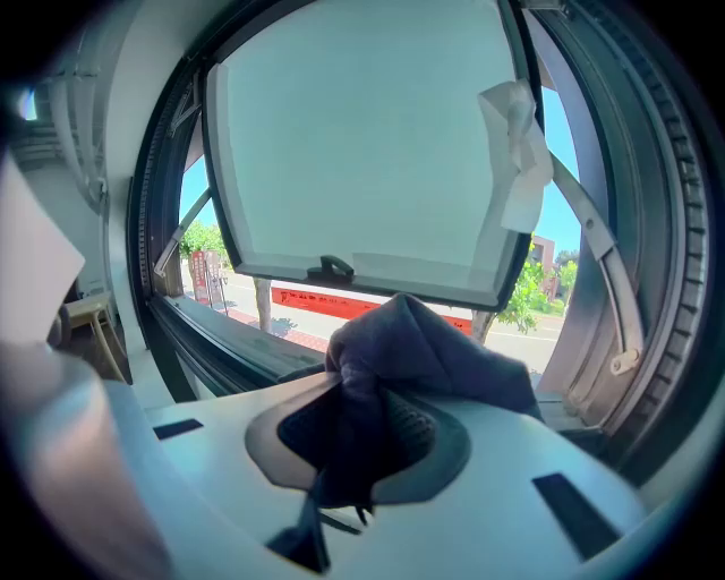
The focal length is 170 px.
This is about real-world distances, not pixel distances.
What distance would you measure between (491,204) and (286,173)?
436mm

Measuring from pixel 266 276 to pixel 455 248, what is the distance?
533 millimetres

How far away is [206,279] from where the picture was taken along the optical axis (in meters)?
3.484

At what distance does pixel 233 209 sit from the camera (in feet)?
1.435

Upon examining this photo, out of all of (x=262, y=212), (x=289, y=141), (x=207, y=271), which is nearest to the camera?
(x=289, y=141)

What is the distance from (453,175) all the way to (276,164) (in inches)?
15.41

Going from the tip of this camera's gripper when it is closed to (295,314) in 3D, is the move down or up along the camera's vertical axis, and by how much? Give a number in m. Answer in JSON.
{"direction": "down", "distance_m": 0.478}

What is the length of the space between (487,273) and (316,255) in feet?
1.309

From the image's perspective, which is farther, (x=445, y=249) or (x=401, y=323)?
(x=445, y=249)

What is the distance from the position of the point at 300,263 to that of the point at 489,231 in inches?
17.87

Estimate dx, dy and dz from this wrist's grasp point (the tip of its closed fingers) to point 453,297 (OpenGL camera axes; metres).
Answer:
(0.193, 0.043, -0.230)

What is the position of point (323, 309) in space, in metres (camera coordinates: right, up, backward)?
(-1.033, -0.425, -4.103)

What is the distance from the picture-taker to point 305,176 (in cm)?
32.8

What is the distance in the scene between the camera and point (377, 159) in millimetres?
271

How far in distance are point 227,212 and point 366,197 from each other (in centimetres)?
48.2

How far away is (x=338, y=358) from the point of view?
9.8 centimetres

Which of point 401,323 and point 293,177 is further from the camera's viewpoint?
point 293,177

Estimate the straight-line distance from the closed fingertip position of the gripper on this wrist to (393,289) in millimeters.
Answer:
284

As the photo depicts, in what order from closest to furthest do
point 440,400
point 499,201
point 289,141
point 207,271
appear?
point 440,400, point 499,201, point 289,141, point 207,271

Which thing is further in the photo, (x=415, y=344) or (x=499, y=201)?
(x=499, y=201)

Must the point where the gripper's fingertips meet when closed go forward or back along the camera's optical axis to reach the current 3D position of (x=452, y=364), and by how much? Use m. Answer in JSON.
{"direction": "back", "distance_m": 0.027}

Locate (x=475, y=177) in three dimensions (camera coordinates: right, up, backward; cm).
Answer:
(18.8, 19.8, -23.0)

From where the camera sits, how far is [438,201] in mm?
275

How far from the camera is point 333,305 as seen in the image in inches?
157.31

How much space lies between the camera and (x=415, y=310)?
0.096m

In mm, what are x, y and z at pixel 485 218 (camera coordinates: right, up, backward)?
(214, 133, -255)

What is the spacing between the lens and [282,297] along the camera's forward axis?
4.225 metres
